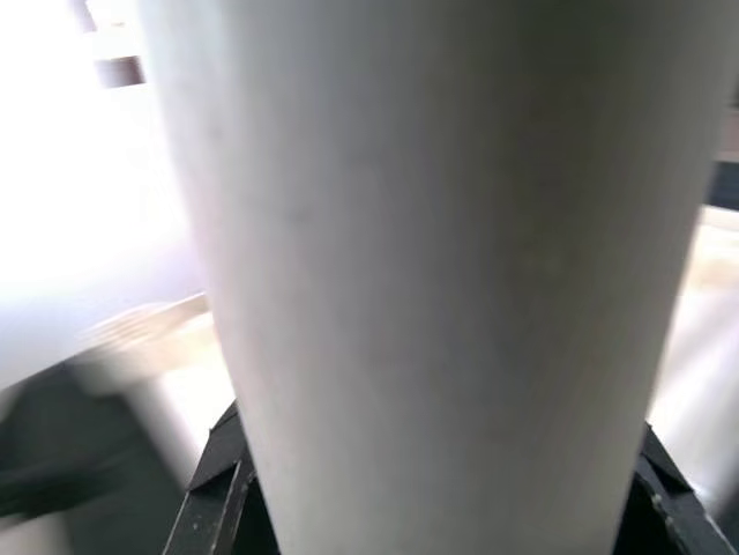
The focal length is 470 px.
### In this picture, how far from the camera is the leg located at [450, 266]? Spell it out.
five centimetres

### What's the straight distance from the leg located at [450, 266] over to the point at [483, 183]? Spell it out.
one centimetre

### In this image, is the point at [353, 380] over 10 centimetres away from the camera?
nope

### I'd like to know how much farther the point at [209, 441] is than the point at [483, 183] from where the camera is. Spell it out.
three centimetres

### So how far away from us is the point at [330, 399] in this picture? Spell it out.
six centimetres

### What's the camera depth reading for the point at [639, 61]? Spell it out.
five centimetres

